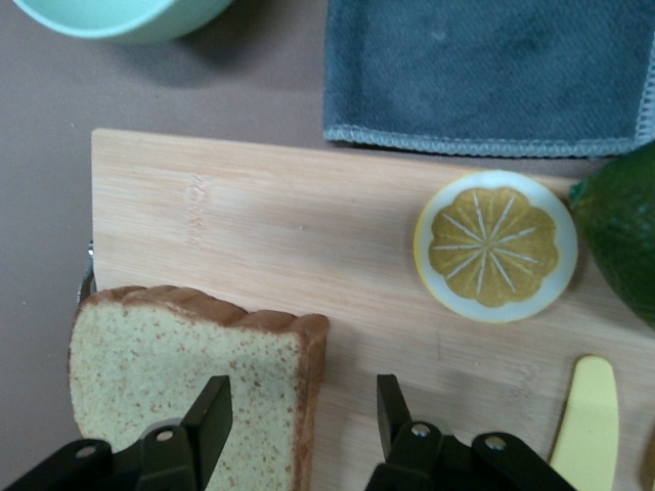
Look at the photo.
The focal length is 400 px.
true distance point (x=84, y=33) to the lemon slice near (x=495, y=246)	6.9 in
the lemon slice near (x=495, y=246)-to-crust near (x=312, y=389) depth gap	1.2 in
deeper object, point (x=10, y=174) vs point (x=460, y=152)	point (x=10, y=174)
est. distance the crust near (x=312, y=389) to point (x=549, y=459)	4.0 in
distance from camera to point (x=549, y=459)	6.3 in
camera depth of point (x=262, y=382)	7.1 in
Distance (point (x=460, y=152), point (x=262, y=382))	5.1 in
